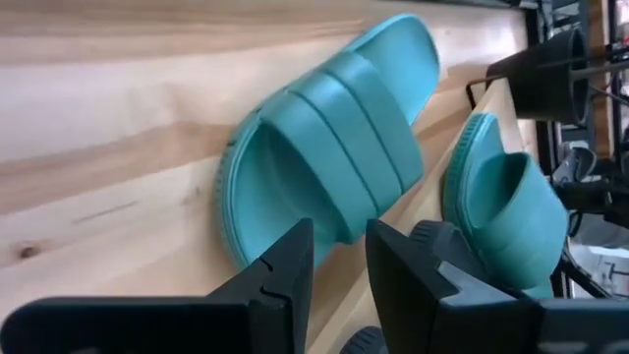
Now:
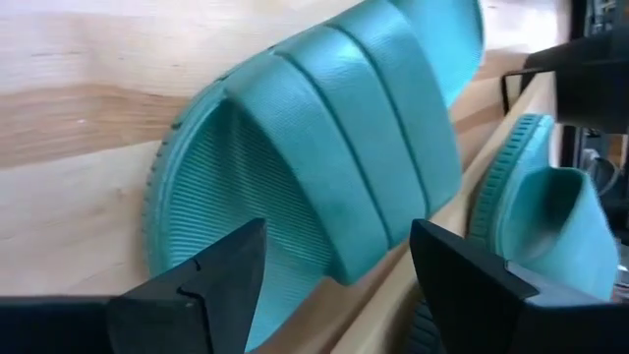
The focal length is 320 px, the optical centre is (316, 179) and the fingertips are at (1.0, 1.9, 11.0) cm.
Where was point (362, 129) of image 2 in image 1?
[350, 137]
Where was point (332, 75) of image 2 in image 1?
[327, 103]
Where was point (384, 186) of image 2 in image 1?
[370, 173]
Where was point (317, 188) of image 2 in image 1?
[326, 178]
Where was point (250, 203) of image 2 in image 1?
[283, 189]
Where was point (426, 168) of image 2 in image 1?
[397, 160]
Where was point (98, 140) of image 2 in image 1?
[185, 156]
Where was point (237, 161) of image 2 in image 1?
[273, 162]
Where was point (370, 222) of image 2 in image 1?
[363, 199]
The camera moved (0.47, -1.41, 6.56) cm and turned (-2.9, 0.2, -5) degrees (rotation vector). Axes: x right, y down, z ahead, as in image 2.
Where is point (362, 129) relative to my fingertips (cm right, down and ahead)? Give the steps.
Same point in image 1: (350, 137)
Lens distortion: small
Corrected for the turn = (350, 137) rotated by (2.9, -0.2, 5) degrees = (353, 124)
Shift in x = 353 - 362 = -9 px, too small to triangulate
Depth by eye ≈ 12.1 cm
Right of the camera = (x - centre x) × depth / focal length = (362 - 316) × 12.1 / 320 = 1.7 cm
Down from the camera = (y - centre y) × depth / focal length = (129 - 179) × 12.1 / 320 = -1.9 cm
From the fingertips = (right, down, depth) - fingertips = (1.7, -1.9, 12.1) - (1.0, 1.9, 11.0) = (0.7, -3.8, 1.1) cm
Would closing now pinch that exact spot? no
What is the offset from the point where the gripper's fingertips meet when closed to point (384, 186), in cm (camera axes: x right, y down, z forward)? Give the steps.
Same point in image 1: (370, 173)
Lens distortion: small
Corrected for the turn = (370, 173) rotated by (2.9, -0.2, 5) degrees = (370, 161)
Shift in y = 161 - 186 = -25 px
Pixels from centre = 161 - 179 = -18 px
Depth = (focal length × move down - pixels from centre × move ahead) / shift = (320 × (-1.41) - (-18) × 6.56) / (-25) = (-451.2 - (-118.08)) / (-25) = -333.12 / (-25) = 13.3 cm
Right of the camera = (x - centre x) × depth / focal length = (384 - 316) × 13.3 / 320 = 2.8 cm
Down from the camera = (y - centre y) × depth / focal length = (186 - 179) × 13.3 / 320 = 0.3 cm
From the fingertips = (right, down, depth) - fingertips = (2.8, 0.3, 13.3) - (1.0, 1.9, 11.0) = (1.8, -1.6, 2.3) cm
Would closing now pinch that exact spot? no
